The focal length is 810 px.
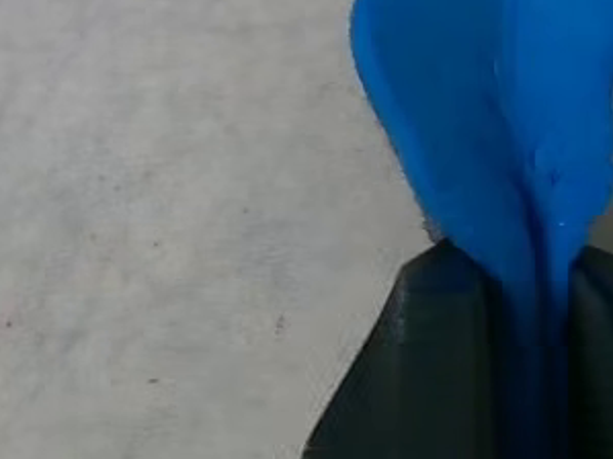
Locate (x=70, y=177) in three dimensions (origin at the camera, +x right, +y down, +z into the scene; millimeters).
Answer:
(-37, -8, 134)

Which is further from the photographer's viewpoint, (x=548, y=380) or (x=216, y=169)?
(x=216, y=169)

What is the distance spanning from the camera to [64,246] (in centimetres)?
13.1

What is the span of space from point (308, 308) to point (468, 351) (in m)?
0.047

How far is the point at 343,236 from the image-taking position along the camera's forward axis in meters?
0.117

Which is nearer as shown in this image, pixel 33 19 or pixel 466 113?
pixel 466 113

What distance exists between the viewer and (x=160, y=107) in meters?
0.132

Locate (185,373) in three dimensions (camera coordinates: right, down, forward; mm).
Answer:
(-17, 20, 119)

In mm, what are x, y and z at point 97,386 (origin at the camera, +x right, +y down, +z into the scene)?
(-30, 22, 124)

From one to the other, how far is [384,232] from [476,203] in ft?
0.097

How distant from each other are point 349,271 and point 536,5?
4.5 cm

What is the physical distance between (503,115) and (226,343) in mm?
52

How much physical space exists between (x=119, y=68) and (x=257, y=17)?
2.4 cm

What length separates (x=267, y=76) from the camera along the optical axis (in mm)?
127

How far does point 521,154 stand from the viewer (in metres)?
0.089

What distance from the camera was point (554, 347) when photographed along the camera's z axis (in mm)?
84

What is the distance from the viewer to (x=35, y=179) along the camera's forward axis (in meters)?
0.136

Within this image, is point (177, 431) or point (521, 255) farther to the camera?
point (177, 431)

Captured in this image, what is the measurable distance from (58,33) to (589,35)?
0.091m

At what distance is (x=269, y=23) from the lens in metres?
0.130

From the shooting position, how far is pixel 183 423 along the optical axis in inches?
4.66
